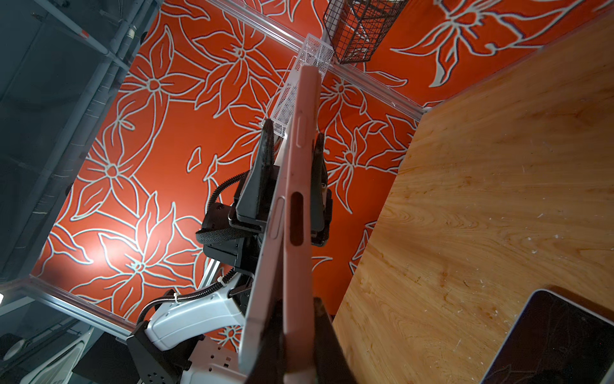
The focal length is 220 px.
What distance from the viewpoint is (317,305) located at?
8.5 cm

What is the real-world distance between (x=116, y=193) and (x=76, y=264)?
0.24 m

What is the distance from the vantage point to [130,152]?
70.0 cm

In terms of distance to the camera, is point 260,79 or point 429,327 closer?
point 429,327

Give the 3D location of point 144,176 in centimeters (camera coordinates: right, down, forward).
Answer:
(-50.7, -2.8, 70.2)

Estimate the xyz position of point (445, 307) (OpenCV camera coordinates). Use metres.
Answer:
(0.236, 0.185, 0.348)

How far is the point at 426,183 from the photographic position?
0.54 meters

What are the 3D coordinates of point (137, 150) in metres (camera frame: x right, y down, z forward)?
(-0.531, -0.107, 0.702)

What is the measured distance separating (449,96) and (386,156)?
0.785ft

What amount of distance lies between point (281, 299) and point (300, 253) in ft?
0.07

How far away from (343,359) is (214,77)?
0.83 metres

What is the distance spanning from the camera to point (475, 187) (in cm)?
39.5

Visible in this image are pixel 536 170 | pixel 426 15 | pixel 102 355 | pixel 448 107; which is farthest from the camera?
pixel 102 355

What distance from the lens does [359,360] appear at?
0.49 m

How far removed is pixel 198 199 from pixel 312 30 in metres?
0.62

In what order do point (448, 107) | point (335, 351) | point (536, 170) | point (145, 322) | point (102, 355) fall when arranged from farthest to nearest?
point (102, 355)
point (448, 107)
point (145, 322)
point (536, 170)
point (335, 351)

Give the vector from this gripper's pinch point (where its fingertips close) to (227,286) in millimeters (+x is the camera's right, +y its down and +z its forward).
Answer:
(-100, 81, 207)

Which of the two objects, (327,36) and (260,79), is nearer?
(327,36)

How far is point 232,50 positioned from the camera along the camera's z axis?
73.3 centimetres

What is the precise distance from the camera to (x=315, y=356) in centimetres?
6.6

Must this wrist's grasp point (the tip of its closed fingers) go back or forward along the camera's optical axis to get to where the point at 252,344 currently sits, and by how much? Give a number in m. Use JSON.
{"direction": "back", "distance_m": 0.019}

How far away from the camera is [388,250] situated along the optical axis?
57.0cm

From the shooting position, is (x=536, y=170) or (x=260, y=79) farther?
(x=260, y=79)

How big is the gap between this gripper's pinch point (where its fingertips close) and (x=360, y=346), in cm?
53.2

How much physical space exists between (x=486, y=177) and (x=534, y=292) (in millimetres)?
198

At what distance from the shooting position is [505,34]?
428mm

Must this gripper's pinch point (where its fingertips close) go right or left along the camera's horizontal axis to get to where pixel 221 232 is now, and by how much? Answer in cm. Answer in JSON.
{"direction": "left", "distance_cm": 9.0}
